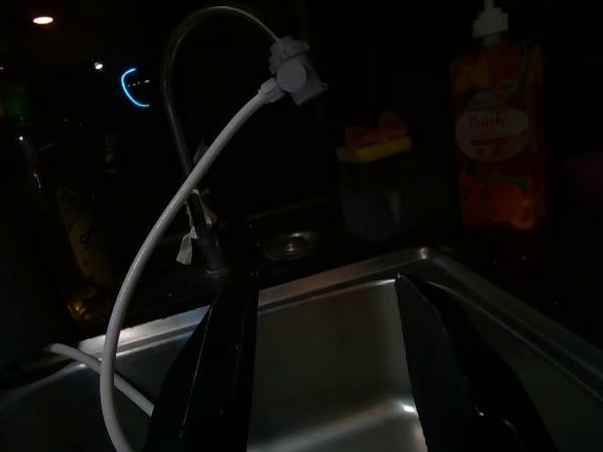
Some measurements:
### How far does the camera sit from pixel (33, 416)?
The z-distance from the camera to pixel (33, 416) is 40.3 cm.

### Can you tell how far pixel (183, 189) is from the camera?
Seen from the camera, pixel (183, 189) lies at a depth of 37.4 cm.

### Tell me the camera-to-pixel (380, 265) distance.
The range from the camera to pixel (380, 265) is 48.4 cm.

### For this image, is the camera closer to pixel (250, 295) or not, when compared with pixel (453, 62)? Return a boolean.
true

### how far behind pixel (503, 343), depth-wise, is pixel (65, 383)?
Pixel (65, 383) sits deeper in the scene than pixel (503, 343), by 6.1 cm.

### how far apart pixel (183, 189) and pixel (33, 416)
Between pixel (183, 189) and pixel (33, 416), the distance is 27.1 cm.

